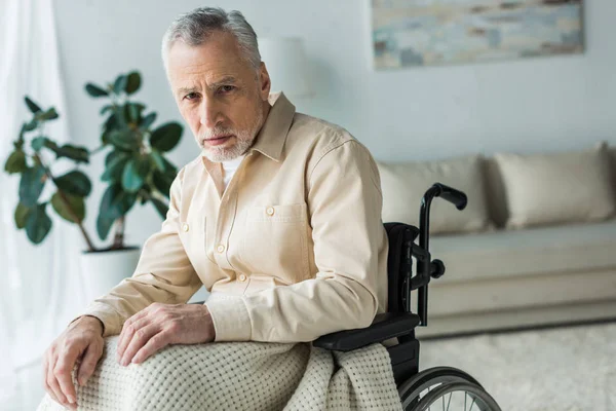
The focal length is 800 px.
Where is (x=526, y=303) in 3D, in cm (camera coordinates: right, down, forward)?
(100, 45, 365)

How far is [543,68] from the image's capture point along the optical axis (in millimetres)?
4613

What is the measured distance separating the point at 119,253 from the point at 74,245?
690 mm

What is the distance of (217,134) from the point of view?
1617 mm

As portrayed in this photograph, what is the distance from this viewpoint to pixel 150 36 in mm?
4352

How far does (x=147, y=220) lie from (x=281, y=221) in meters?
2.96

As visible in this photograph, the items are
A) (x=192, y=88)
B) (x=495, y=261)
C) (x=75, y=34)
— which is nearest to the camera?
(x=192, y=88)

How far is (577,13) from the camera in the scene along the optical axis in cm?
458

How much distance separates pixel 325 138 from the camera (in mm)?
1573

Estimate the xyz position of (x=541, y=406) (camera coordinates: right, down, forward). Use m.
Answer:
(0.78, 0.67, 2.68)

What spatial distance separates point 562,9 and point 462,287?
1.94 metres

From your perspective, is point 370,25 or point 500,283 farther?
point 370,25

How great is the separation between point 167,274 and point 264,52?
2.46 m

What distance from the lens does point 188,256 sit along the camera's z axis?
1.75m

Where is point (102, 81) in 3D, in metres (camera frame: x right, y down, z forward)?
(-1.12, -0.67, 4.34)

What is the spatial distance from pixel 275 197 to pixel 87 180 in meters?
2.24

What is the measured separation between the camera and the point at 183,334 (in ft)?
4.38

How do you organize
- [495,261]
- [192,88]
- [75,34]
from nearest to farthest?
[192,88] < [495,261] < [75,34]

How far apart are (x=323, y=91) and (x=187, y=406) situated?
3405 millimetres

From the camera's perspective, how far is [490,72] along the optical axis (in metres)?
4.59

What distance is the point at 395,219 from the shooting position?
12.7ft

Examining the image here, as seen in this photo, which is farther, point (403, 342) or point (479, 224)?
point (479, 224)
